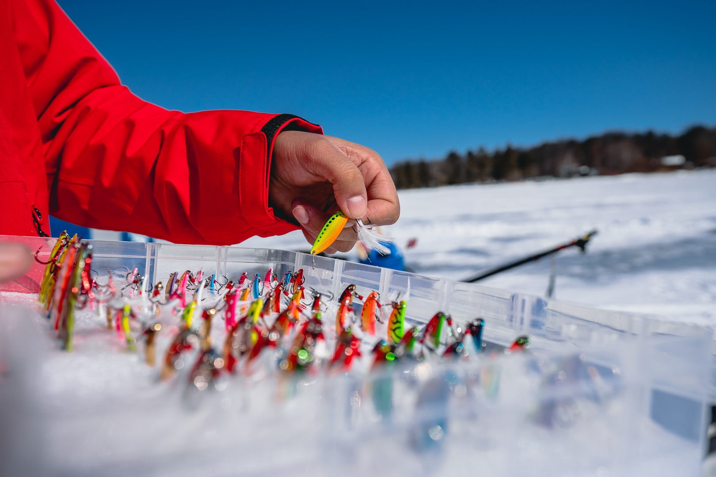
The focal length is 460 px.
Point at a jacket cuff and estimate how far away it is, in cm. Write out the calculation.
Location: (261, 173)
Endpoints: (257, 232), (276, 116)
Apparent size = sqrt((276 - 257)**2 + (232 - 116)**2) = 118 px
Real size ~ 13.8 cm
Depth = focal length * real size / apparent size = 460 * 13.8 / 118 = 53.8 cm
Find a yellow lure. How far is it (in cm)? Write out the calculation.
Location: (329, 232)
Endpoints: (312, 255), (344, 213)
Apparent size = sqrt((344 - 312)**2 + (255 - 213)**2) = 53 px
Real size ~ 5.4 cm
Depth = focal length * real size / apparent size = 460 * 5.4 / 53 = 46.9 cm
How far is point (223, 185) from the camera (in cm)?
56.5
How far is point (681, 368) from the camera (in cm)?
25.5
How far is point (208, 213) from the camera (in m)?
0.596
